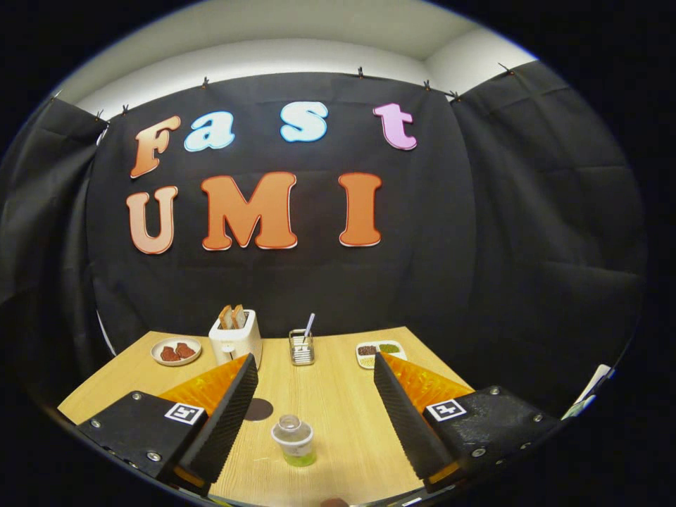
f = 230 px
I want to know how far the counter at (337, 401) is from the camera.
~433 mm

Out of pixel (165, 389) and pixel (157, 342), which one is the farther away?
pixel (157, 342)

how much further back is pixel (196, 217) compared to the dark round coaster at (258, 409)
~321 mm

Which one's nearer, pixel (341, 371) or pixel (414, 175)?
pixel (341, 371)

